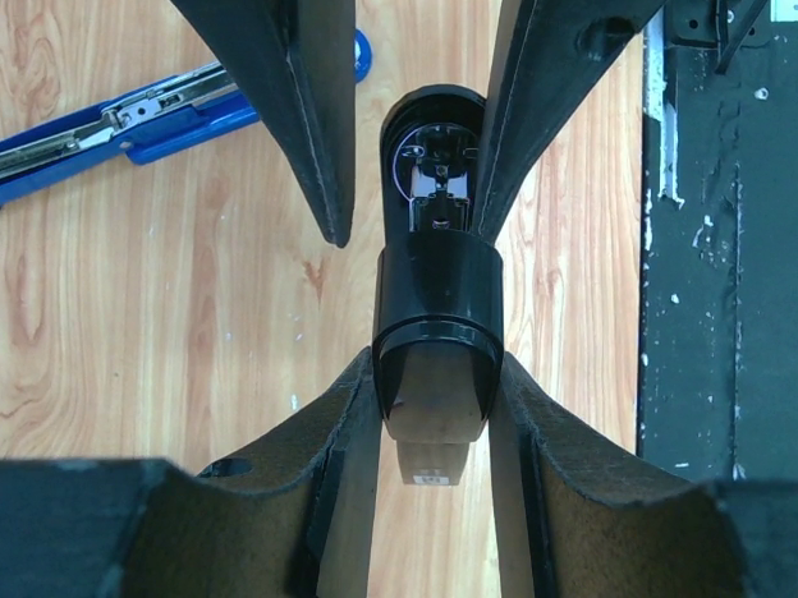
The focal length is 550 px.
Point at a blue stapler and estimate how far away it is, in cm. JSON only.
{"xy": [189, 109], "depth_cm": 29.7}
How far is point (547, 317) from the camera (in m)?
0.34
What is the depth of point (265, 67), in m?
0.10
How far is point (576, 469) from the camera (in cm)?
7.5
